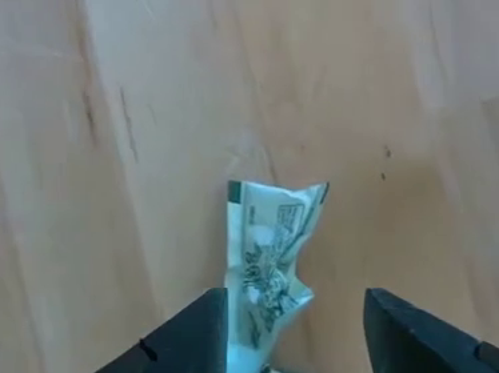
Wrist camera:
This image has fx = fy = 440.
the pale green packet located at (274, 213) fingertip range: 2.9 centimetres
